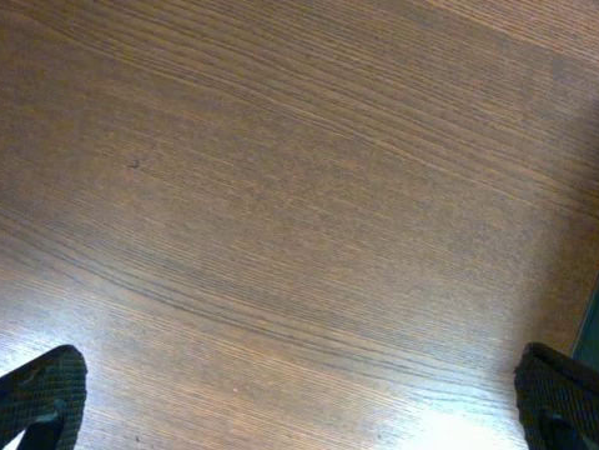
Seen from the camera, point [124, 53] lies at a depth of 293 millimeters.
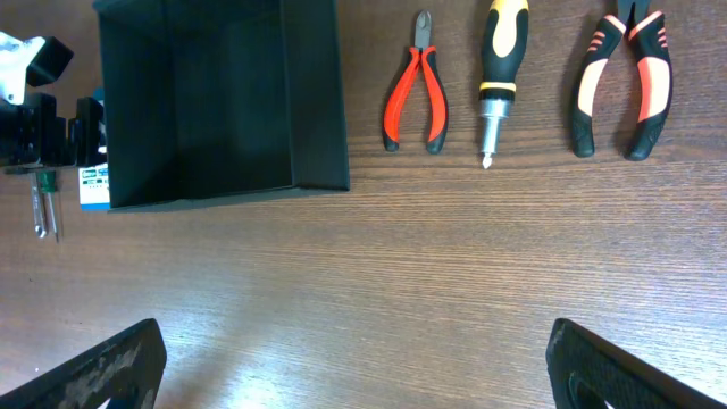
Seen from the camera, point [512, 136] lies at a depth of 272 millimeters.
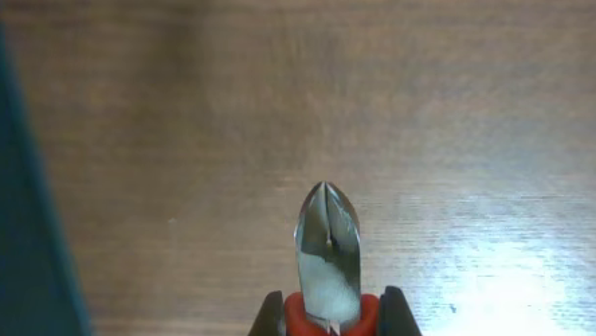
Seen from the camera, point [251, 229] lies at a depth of 202 millimeters.
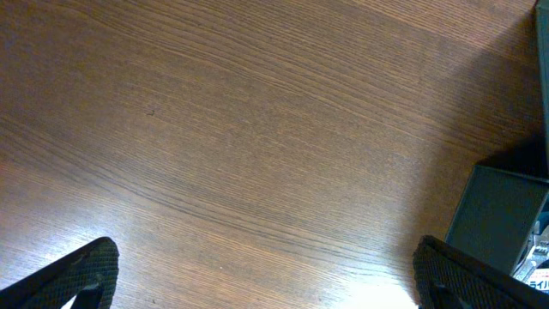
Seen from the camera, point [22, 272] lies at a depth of 325 millimeters.
